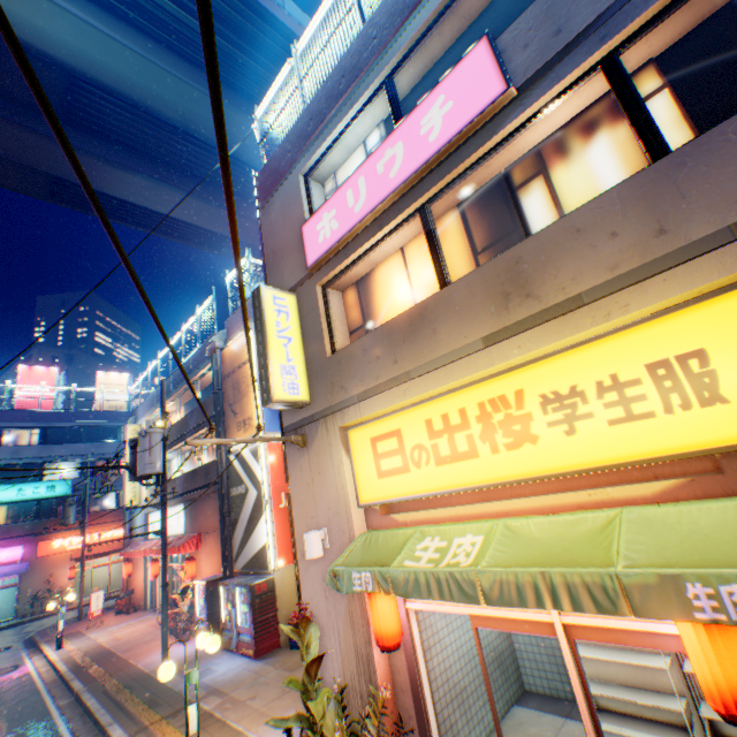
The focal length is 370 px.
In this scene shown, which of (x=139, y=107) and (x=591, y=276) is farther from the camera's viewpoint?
(x=139, y=107)

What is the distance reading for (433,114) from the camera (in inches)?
223

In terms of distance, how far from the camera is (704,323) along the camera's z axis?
11.2 feet

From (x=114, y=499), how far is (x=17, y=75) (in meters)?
31.3

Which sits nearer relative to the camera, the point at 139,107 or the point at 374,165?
the point at 374,165

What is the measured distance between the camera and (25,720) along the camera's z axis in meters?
10.6

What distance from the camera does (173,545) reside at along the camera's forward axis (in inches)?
665

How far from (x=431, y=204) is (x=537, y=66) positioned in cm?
207

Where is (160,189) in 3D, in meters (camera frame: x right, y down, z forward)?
(-13.10, -11.28, 23.22)

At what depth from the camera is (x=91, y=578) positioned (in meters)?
32.9

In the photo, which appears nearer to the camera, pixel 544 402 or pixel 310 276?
pixel 544 402

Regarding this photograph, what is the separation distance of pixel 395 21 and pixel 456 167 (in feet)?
11.9

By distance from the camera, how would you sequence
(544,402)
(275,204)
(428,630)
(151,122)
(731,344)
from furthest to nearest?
(151,122) → (275,204) → (428,630) → (544,402) → (731,344)

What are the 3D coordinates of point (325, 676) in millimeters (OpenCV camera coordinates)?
(-749, 5342, 6391)

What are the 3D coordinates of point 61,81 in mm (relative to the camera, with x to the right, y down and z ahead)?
(-14952, -13998, 17953)

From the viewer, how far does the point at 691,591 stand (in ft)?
8.84

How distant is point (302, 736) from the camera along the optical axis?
5.69 m

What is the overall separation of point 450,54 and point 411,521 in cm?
806

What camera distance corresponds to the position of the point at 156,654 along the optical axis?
527 inches

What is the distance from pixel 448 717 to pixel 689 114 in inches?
344

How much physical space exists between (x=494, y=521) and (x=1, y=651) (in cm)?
2840

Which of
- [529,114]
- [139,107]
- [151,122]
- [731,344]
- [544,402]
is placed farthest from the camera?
[151,122]

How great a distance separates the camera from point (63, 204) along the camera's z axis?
81.0 feet
